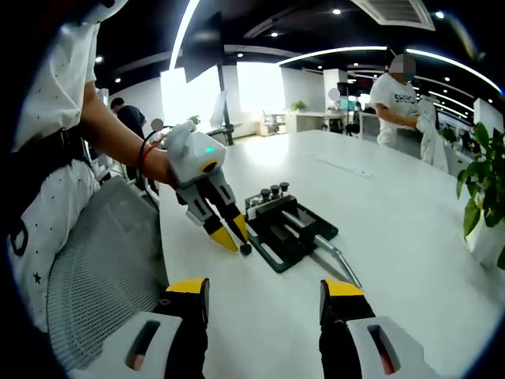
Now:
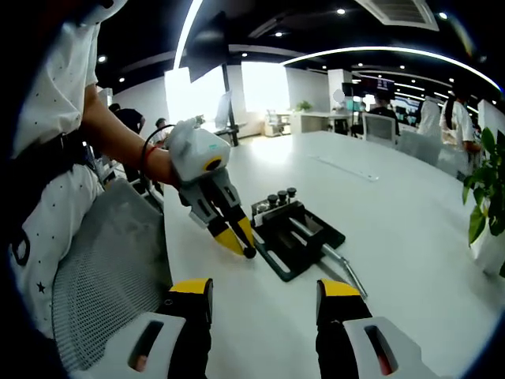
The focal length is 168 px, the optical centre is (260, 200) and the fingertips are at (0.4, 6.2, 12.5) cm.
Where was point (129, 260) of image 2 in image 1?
[125, 256]
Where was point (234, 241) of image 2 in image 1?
[230, 238]
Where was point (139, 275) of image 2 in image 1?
[135, 271]
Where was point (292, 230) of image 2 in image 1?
[285, 223]
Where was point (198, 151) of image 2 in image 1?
[195, 154]
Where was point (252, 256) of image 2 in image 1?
[247, 252]
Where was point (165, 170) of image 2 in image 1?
[162, 170]
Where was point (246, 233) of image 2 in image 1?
[241, 229]
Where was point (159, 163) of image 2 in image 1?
[157, 163]
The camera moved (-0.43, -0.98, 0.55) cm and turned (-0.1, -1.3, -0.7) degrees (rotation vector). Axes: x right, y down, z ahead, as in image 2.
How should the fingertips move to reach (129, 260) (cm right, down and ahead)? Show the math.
Same point in image 1: (125, 256)
Lens distortion: too large to triangulate
Estimated depth ≈ 21.8 cm
Right of the camera ≈ -23.2 cm
Down from the camera ≈ 10.8 cm
From the fingertips = (right, down, depth) - fingertips = (-23.2, 10.8, 21.8) - (0.4, 6.2, 12.5) = (-23.6, 4.6, 9.3) cm
Would the fingertips close on that exact spot? no
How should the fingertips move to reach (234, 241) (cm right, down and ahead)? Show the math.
Same point in image 1: (230, 238)
Lens distortion: small
Without the rotation = (230, 238) rotated by (0.1, 1.3, 0.7) degrees = (233, 237)
Disparity in y = 237 - 241 = -4 px, too small to triangulate
Estimated depth ≈ 23.5 cm
Right of the camera ≈ -3.6 cm
Down from the camera ≈ 5.9 cm
From the fingertips = (right, down, depth) - fingertips = (-3.6, 5.9, 23.5) - (0.4, 6.2, 12.5) = (-4.0, -0.3, 11.0) cm
Would the fingertips close on that exact spot? no
